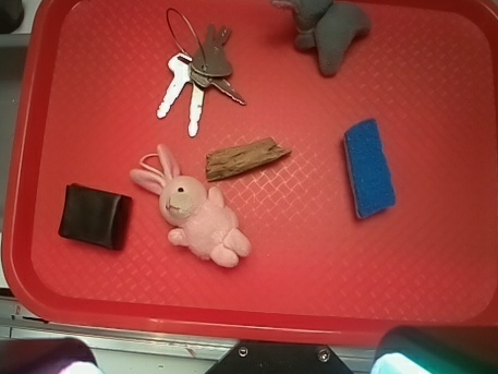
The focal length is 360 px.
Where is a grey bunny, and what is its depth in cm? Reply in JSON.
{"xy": [326, 24], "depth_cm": 27.3}
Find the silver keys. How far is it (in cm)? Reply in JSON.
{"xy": [197, 73], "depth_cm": 29.4}
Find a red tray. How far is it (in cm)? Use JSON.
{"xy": [440, 291], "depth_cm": 28.2}
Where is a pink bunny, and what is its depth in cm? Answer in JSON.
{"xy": [195, 208], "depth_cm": 25.7}
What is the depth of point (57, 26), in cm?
30.0
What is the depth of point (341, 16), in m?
0.271
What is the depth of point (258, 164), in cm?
28.4
